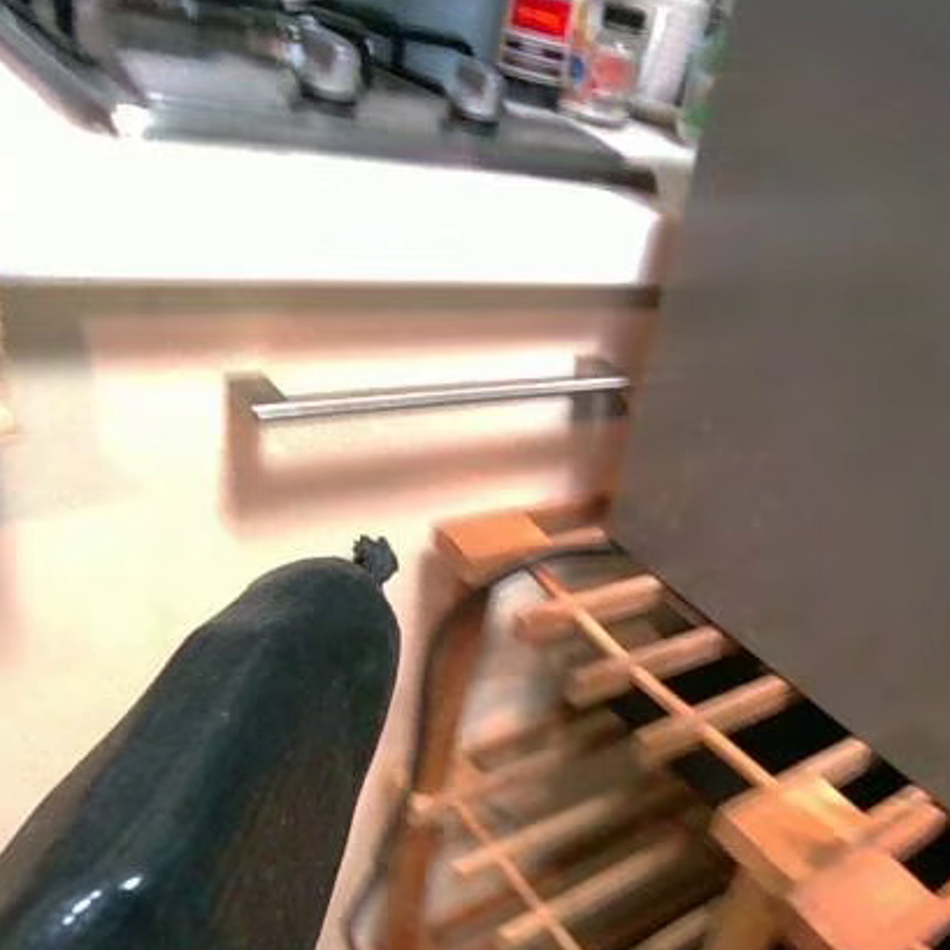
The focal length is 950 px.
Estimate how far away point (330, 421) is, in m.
0.403
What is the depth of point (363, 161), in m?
0.397
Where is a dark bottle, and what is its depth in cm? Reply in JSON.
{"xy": [547, 15], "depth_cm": 73.6}
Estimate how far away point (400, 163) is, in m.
0.408
